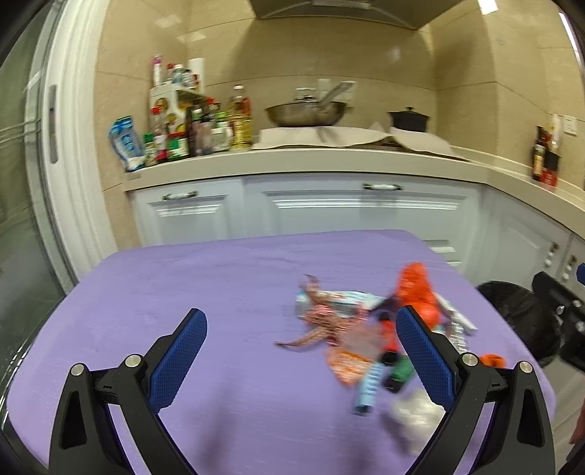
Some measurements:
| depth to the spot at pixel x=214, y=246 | 48.7cm |
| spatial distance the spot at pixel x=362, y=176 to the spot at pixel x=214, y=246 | 43.1cm |
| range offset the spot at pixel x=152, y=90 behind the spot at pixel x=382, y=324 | 39.5cm |
